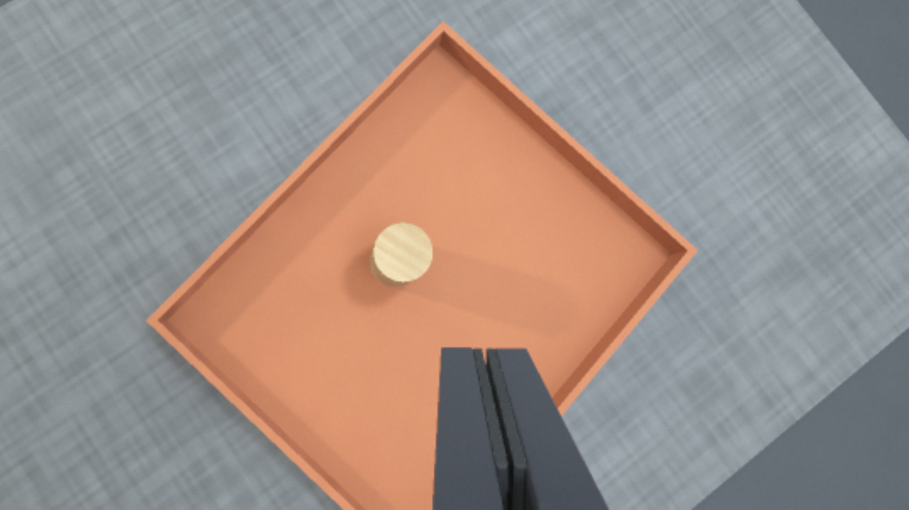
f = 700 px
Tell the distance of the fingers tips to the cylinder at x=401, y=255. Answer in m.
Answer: Distance is 0.218 metres.
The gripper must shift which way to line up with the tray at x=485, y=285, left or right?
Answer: Right!
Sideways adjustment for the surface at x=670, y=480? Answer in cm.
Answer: It comes to 12.4 centimetres to the right.
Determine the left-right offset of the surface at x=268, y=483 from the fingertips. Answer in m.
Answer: Approximately 0.088 metres to the left.
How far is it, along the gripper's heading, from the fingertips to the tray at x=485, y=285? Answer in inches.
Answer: The tray at x=485, y=285 is 10.5 inches ahead.
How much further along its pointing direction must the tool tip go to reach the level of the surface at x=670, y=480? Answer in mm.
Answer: 245 millimetres in the pointing direction.
